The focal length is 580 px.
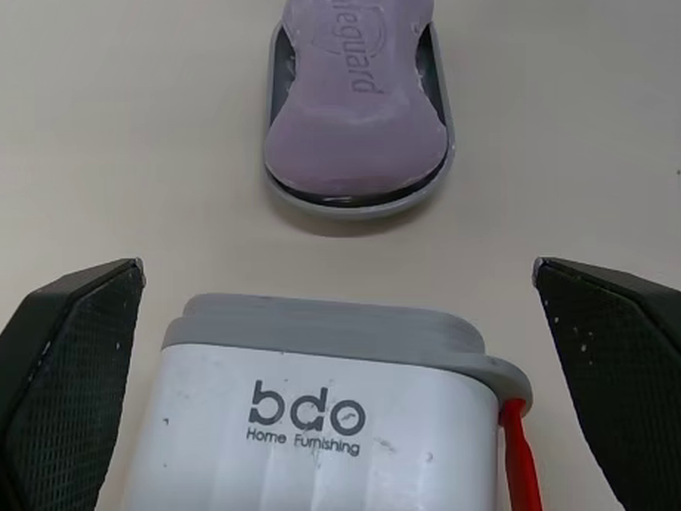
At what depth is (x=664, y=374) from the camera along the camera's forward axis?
0.072m

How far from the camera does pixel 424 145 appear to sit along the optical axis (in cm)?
15.1

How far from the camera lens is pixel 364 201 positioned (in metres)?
0.154

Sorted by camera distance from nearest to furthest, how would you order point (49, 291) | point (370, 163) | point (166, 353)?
point (49, 291), point (166, 353), point (370, 163)

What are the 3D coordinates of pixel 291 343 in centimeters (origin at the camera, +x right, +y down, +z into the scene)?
(-0.9, 1.5, 10.2)

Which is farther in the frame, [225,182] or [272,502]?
[225,182]

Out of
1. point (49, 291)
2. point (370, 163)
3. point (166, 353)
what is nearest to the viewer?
point (49, 291)

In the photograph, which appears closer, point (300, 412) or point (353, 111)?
point (300, 412)

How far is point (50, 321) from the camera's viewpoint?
68mm

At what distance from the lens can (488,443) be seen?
0.098 meters

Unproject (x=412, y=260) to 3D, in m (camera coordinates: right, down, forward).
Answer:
(0.019, 0.001, 0.155)

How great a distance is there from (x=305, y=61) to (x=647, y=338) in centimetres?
12.2

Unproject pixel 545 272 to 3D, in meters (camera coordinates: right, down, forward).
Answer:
(0.036, 0.003, 0.105)

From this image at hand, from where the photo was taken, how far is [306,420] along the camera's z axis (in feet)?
0.310

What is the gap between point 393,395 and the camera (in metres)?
0.096

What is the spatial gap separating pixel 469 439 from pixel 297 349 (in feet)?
0.103

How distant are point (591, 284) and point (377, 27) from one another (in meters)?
0.110

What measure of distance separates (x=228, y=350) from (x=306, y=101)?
0.079 meters

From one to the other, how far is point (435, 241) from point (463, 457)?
0.074 metres

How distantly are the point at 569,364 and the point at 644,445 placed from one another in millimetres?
23

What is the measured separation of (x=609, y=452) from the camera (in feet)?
0.280

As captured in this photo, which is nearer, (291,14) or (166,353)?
(166,353)

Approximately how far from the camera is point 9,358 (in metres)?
0.062
